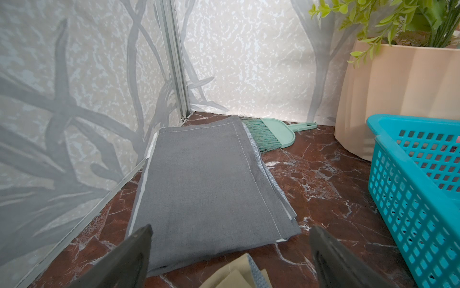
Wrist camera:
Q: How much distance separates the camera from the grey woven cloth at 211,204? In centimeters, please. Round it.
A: 22 centimeters
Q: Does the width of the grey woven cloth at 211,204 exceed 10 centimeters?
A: yep
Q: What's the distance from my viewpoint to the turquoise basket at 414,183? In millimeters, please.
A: 141 millimeters
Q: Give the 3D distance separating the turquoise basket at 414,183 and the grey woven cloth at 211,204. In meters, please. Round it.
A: 0.21 meters
